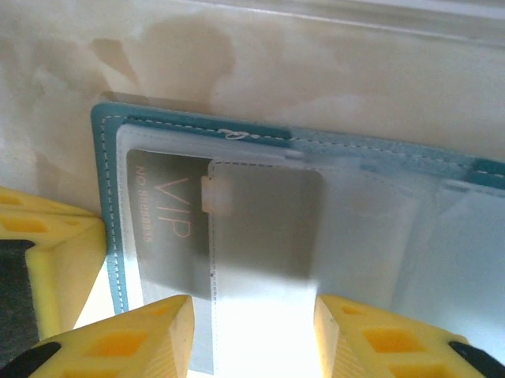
<question>how far forward must the claw go to be level with the credit card at (170, 213)
I need it in millimetres. Format: JSON</question>
<answer>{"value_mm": 11}</answer>
<question>How much up or down, in tool terms, separates the jaws' aim from the credit card at (170, 213) (millimetres)? Format: JSON Positive means down.</question>
<answer>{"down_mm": -27}</answer>
<question>How far to the side of the end effector does the credit card at (170, 213) lie (millimetres)? Format: JSON Positive means right.</question>
<answer>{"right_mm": -25}</answer>
